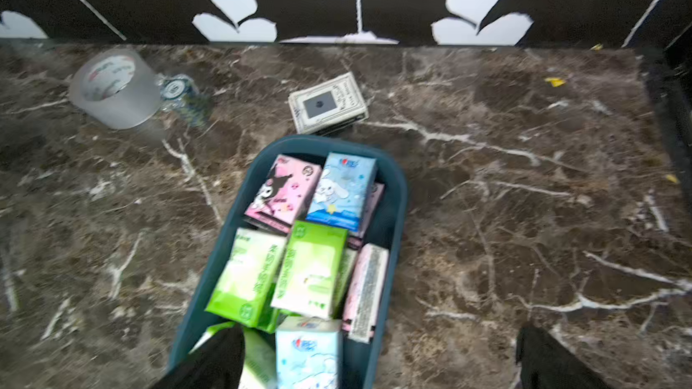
closer_to_gripper the green pack @ (245, 283) or the light blue pocket tissue pack @ (307, 339):
The light blue pocket tissue pack
left or right from the fingertips to the pink cartoon pack @ (279, 203):
Left
fingertips to the blue cartoon pack @ (343, 189) along approach axis:
181 mm
side shift to align with the blue cartoon pack @ (343, 189):
Left by 35 mm
